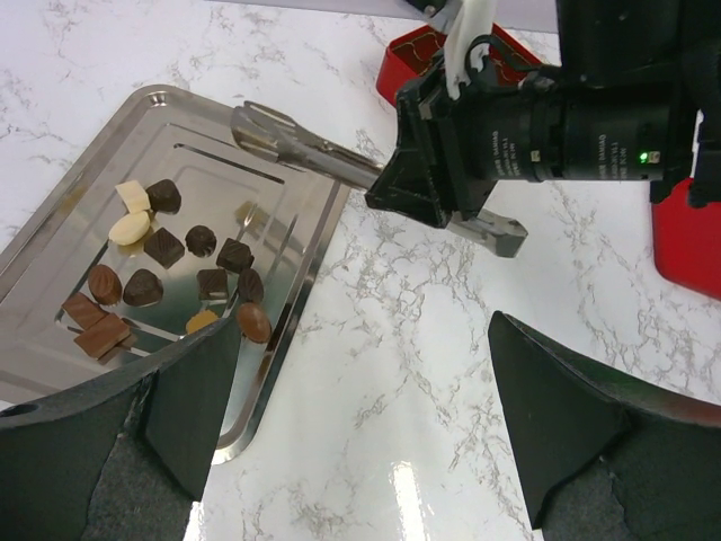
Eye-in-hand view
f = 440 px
### Which is further off, the spot at pixel (56, 251) or the steel tray at (224, 186)?
steel tray at (224, 186)

### Let me know the depth of the spot at pixel (409, 459). [m]
0.385

### How far does the camera sit from the chocolate at (163, 246) (m)?
0.403

### Please report the distance between the lens and the spot at pixel (189, 183). [m]
0.456

### The spot at pixel (198, 117) vs the spot at pixel (569, 168): how much deeper into the scene is the first (m)?
0.248

### What's the length of the vector from the spot at pixel (198, 117) to the spot at pixel (189, 183) (m)?
0.089

### Please report the distance between the lens and the spot at pixel (150, 133). [m]
0.470

### What's the camera depth reading for the spot at pixel (316, 340) (m)?
0.414

